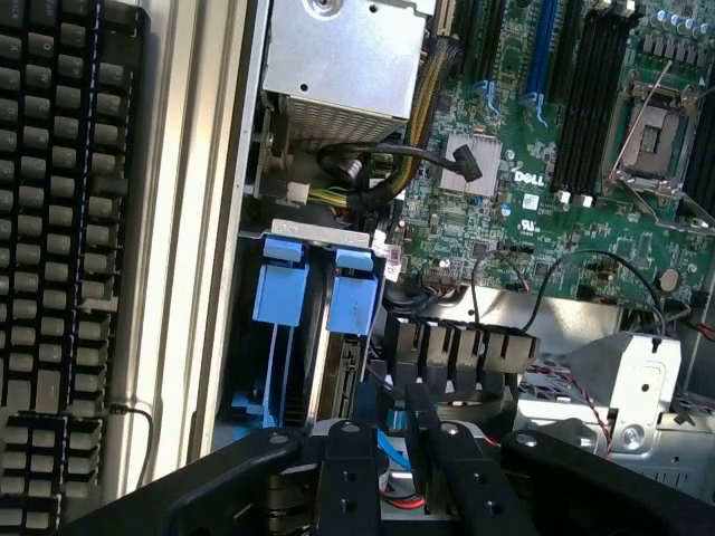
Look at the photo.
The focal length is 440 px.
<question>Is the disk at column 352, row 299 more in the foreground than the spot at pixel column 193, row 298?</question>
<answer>Yes</answer>
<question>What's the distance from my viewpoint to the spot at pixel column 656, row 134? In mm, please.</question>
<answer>371 millimeters from the camera.</answer>
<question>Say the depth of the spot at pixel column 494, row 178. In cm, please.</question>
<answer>33.8 centimeters, roughly.</answer>
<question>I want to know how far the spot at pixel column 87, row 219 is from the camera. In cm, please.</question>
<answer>Looks like 29.9 centimeters.</answer>
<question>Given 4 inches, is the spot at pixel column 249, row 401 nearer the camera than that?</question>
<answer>No</answer>
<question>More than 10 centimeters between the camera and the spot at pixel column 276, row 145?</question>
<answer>Yes</answer>
